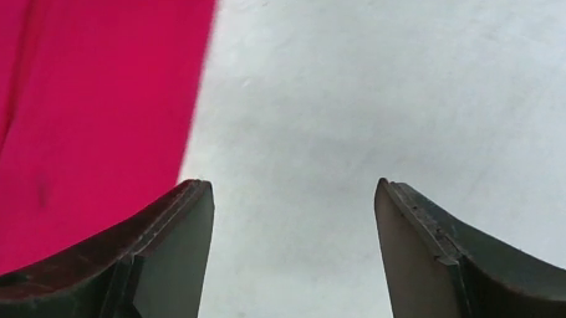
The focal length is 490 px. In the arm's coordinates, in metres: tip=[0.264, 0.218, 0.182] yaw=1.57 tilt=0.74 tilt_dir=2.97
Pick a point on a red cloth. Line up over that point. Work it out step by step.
Red cloth: pixel (60, 14)
Spot straight below the gripper: (247, 114)
Offset right in the image ≈ -0.113 m
Offset up in the image ≈ 0.064 m
Image right, in the arm's axes = (cos(yaw), sin(yaw)) = (cos(1.57), sin(1.57)) = (0.001, 1.000)
Image up, in the arm's axes = (-sin(yaw), cos(yaw)) = (-1.000, 0.001)
Move = offset right × image right + offset up × image up = -0.113 × (0.001, 1.000) + 0.064 × (-1.000, 0.001) = (-0.064, -0.113) m
Goal = tip + move = (0.264, 0.218) + (-0.064, -0.113) = (0.200, 0.105) m
Length of the move = √((-0.064)² + (-0.113)²) = 0.130 m
Lined up already (within 0.02 m)? 0.130 ≥ 0.02, so no
